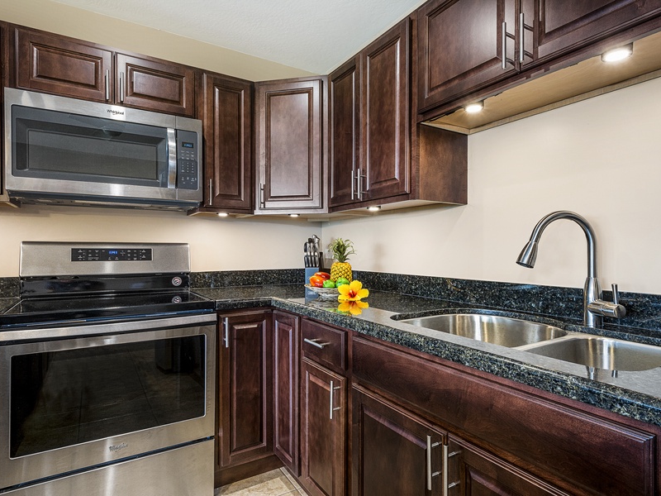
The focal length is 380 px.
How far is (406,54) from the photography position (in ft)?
5.64

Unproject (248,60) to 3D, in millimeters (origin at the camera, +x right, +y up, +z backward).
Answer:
(-602, 1373, -2770)

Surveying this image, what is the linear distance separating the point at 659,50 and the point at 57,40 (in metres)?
2.51

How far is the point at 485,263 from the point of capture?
1.75m

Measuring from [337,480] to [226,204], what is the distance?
5.27 ft

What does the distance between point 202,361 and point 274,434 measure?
2.00 ft

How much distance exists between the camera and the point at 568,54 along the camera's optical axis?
111 cm

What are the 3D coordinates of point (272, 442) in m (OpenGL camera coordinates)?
(-0.33, -1.09, -2.12)

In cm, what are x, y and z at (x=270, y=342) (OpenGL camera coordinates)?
(-33, -53, -210)

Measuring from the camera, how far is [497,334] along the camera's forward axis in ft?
5.15

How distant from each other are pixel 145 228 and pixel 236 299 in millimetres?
852

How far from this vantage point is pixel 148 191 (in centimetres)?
208

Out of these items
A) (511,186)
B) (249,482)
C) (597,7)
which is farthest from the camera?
(249,482)

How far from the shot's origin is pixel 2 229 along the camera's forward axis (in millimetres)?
2054

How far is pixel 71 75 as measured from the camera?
6.37ft

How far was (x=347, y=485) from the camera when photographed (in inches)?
59.8

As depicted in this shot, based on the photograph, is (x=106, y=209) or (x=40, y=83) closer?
(x=40, y=83)

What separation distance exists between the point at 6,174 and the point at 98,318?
819 millimetres

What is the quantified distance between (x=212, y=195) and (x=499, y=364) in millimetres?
1881

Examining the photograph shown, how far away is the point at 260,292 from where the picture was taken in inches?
91.3

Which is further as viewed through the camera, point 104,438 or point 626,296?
point 104,438

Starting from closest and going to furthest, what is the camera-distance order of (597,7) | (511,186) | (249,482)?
(597,7)
(511,186)
(249,482)

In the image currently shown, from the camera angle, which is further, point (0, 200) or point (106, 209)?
point (106, 209)
